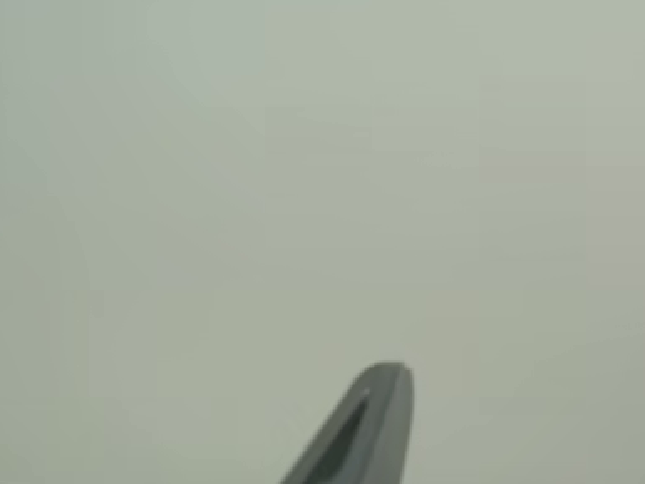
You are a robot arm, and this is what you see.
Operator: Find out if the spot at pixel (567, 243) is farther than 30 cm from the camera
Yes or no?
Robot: yes
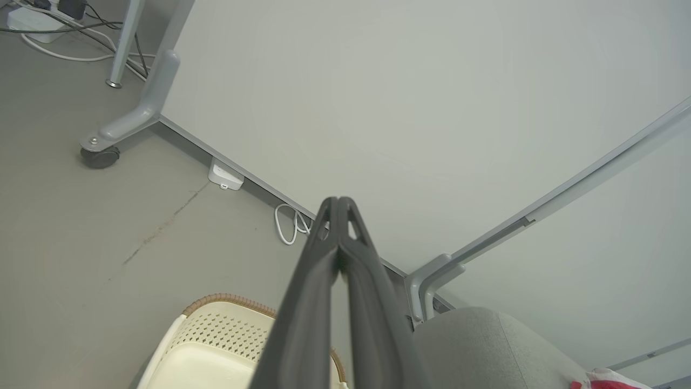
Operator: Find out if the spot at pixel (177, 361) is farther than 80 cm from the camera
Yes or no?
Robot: no
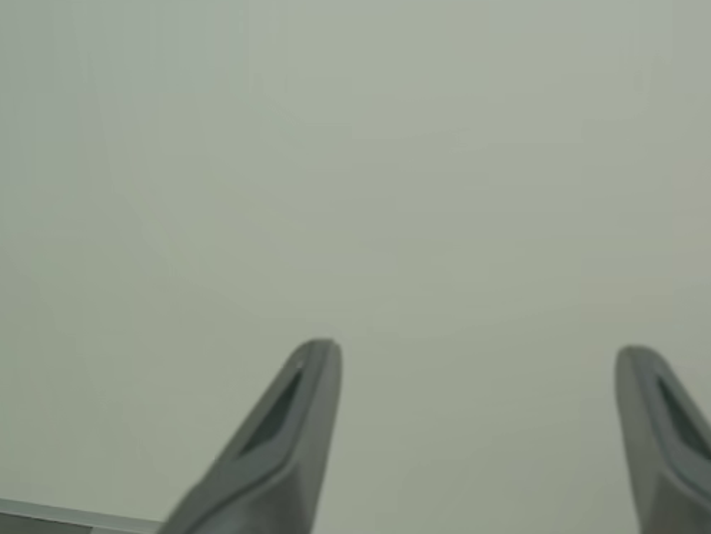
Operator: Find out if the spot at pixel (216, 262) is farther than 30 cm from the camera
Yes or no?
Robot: yes
